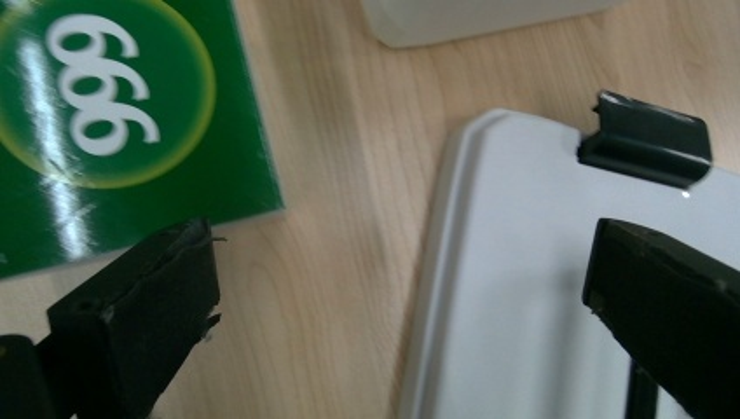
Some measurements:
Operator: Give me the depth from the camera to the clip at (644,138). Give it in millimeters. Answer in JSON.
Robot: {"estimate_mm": 178}
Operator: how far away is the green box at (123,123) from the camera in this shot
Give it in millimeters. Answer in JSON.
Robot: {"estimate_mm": 97}
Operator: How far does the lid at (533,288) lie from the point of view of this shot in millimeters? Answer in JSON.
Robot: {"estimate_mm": 173}
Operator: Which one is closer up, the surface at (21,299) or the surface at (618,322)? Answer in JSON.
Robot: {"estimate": "surface at (618,322)"}
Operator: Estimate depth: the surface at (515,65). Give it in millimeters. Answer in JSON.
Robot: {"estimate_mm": 208}
